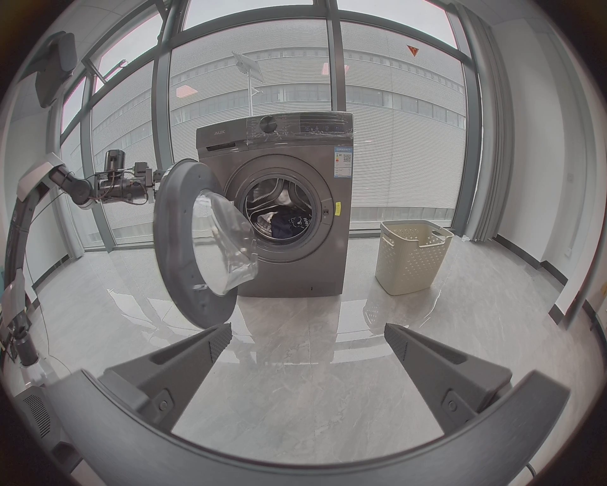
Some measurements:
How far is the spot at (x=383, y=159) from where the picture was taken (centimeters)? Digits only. 122.8
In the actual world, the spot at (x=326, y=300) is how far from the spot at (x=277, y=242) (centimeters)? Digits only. 39.7
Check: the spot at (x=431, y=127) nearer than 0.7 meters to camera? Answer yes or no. No
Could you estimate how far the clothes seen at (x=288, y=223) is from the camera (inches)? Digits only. 32.1
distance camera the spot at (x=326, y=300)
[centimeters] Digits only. 83.5
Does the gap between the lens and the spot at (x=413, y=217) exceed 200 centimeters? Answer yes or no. No
